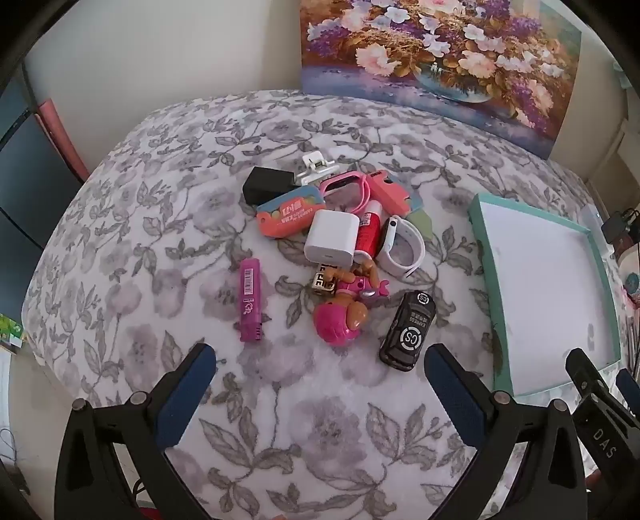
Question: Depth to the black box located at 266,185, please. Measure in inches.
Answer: 10 inches

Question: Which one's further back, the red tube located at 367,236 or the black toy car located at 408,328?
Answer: the red tube

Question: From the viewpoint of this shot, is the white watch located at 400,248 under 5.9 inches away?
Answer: no

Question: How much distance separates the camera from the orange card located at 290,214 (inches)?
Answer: 9 inches

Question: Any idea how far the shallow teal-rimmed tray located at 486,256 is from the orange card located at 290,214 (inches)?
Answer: 8 inches

